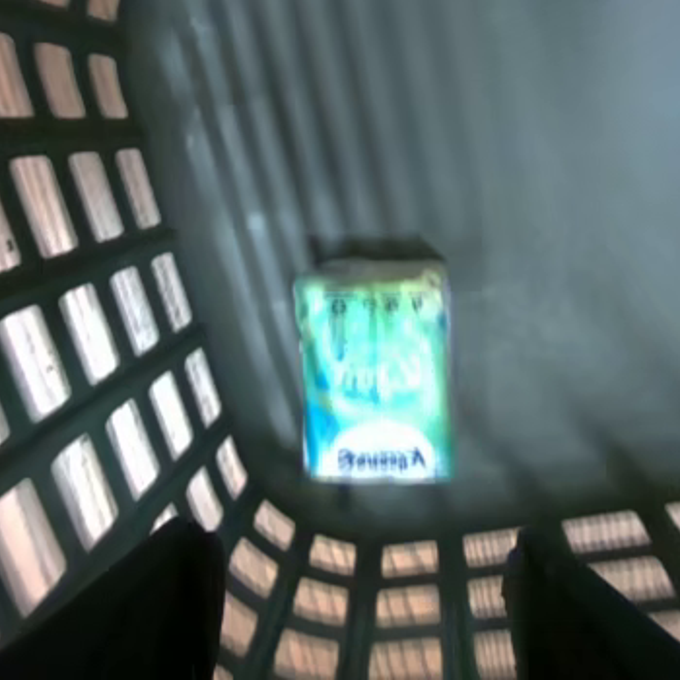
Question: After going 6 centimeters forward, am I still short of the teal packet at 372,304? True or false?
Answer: True

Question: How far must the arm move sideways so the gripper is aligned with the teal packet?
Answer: 0.4 centimeters to the right

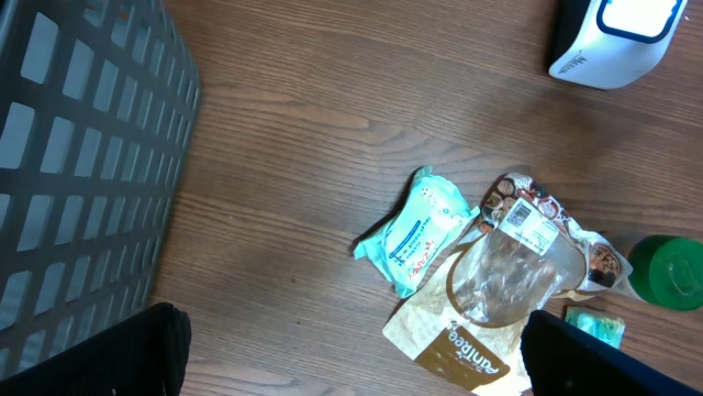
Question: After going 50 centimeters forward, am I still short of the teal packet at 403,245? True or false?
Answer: False

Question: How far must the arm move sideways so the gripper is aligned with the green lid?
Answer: 28.5 centimeters to the right

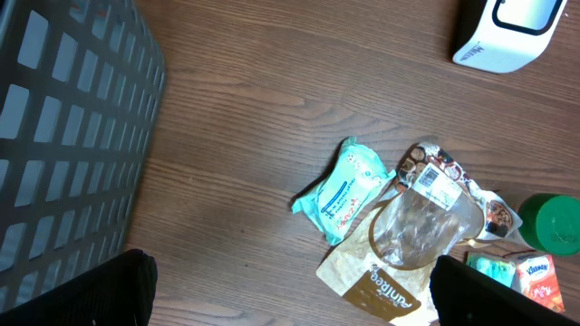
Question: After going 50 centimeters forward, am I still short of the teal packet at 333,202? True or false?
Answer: False

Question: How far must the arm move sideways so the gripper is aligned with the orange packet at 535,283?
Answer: 31.1 centimeters to the right

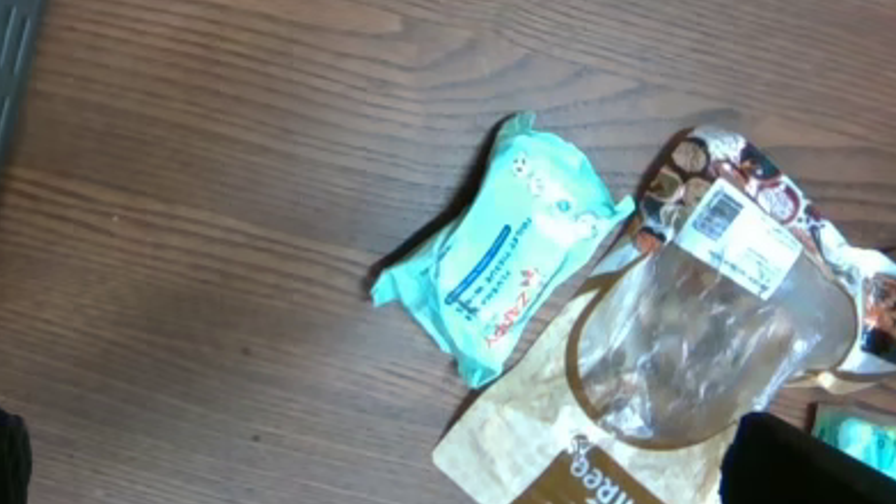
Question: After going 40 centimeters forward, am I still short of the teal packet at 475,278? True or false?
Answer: False

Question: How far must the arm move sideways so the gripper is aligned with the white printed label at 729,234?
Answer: 17.2 centimeters to the right

